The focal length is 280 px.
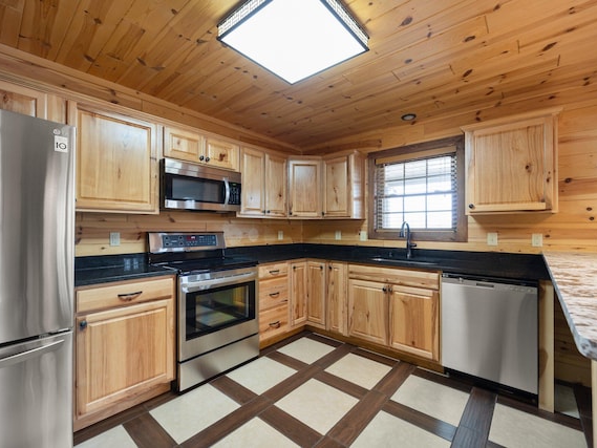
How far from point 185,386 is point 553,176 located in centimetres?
320

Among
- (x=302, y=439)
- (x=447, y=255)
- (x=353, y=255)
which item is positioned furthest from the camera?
(x=353, y=255)

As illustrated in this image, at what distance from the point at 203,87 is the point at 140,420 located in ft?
8.01

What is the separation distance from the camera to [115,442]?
167 centimetres

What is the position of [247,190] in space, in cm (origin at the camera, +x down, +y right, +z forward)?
(-35, -53, 298)

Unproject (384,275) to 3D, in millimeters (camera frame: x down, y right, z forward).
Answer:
(482, 809, 2612)

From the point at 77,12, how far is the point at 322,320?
306cm

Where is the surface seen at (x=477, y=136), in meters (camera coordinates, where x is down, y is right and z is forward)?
(-0.75, 1.55, 2.38)

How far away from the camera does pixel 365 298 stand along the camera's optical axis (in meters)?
2.75

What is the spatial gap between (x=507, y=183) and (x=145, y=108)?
3.14 m

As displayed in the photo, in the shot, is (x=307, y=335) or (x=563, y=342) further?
(x=307, y=335)

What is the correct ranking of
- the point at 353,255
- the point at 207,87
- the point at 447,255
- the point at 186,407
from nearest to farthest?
the point at 186,407, the point at 207,87, the point at 447,255, the point at 353,255

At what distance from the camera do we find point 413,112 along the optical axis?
2753mm

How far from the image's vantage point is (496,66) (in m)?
1.93

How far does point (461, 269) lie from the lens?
2186 millimetres

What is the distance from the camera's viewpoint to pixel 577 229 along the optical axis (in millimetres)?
2179

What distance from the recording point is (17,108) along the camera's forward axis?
1.73 m

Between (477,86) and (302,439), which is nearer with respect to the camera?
(302,439)

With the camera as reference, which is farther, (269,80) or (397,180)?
(397,180)

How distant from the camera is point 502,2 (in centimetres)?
139

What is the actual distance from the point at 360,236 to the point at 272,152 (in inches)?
57.2

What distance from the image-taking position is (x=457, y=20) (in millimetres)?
1527

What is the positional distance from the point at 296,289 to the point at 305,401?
1.23 m
